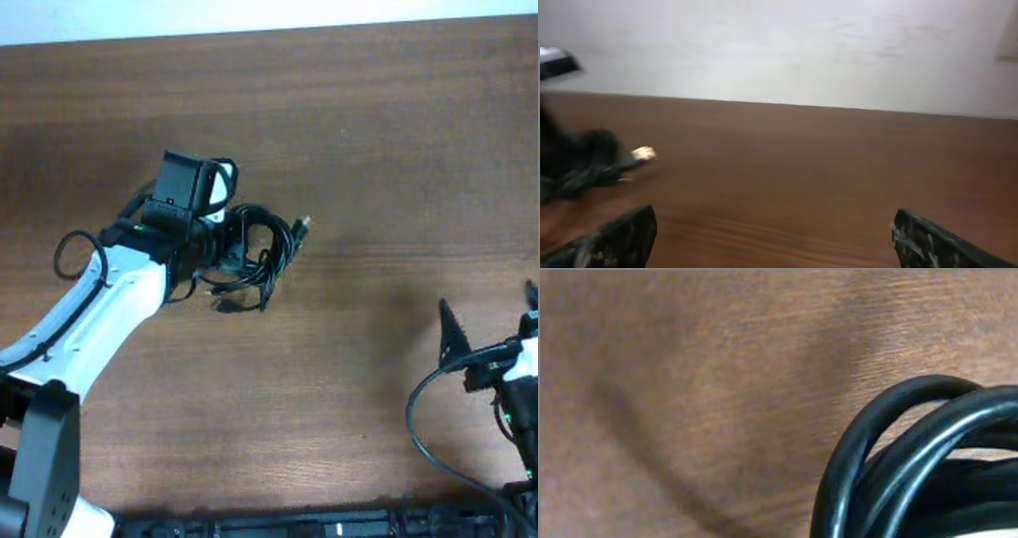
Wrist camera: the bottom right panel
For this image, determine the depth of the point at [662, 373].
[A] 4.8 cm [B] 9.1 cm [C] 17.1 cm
[C] 17.1 cm

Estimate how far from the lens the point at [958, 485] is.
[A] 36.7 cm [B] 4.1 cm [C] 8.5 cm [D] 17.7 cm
[C] 8.5 cm

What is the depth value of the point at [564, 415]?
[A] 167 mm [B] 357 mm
[A] 167 mm

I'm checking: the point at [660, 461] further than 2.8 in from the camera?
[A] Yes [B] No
[A] Yes

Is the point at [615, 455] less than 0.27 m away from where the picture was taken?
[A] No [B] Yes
[B] Yes

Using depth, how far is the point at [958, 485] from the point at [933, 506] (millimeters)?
7 mm

